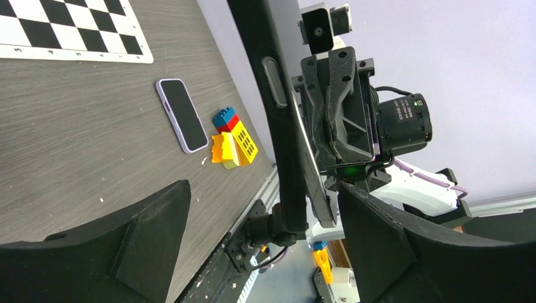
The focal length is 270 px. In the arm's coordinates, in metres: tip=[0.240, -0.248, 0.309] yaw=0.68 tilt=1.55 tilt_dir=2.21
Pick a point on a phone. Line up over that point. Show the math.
Phone: at (176, 99)
Spot straight below the gripper: (19, 267)
Gap right in the picture ≈ 0.101 m
Gap up in the picture ≈ 0.335 m
Picture right, in the arm's axes = (cos(yaw), sin(yaw)) = (cos(0.68), sin(0.68)) = (0.778, 0.629)
Picture up, in the arm's axes = (-sin(yaw), cos(yaw)) = (-0.629, 0.778)
Move = gap right × picture right + gap up × picture up = 0.101 × (0.778, 0.629) + 0.335 × (-0.629, 0.778) = (-0.132, 0.324) m
Goal = tip + move = (0.240, -0.248) + (-0.132, 0.324) = (0.108, 0.076) m
Distance to move = √((-0.132)² + 0.324²) = 0.350 m
Lined up already (within 0.02 m)? 0.350 ≥ 0.02, so no
